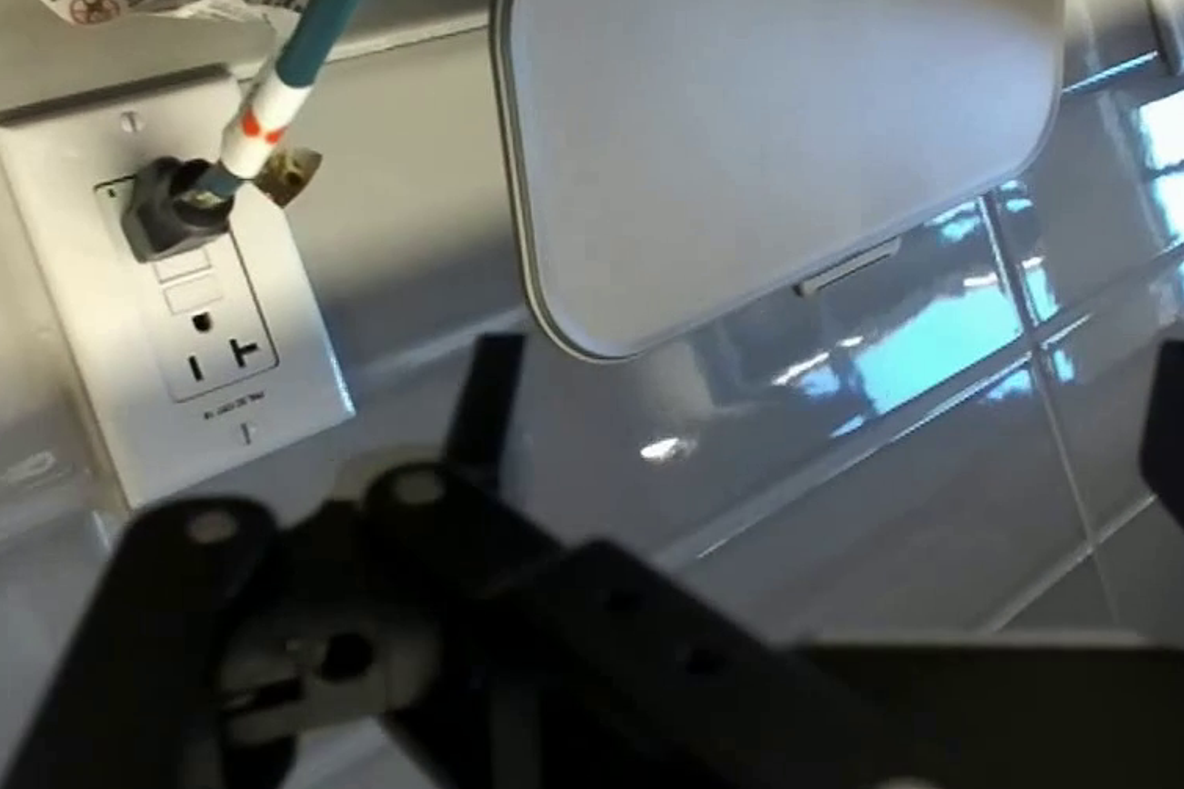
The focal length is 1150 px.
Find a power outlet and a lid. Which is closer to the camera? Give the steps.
Power outlet: at (195, 328), depth ≈ 33.7 cm
Lid: at (780, 46), depth ≈ 30.3 cm
Comparison: 30.3 < 33.7
Closer to the camera: lid
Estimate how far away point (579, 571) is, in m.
0.094
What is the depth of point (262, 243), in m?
0.350
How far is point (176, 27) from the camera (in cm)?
34.2
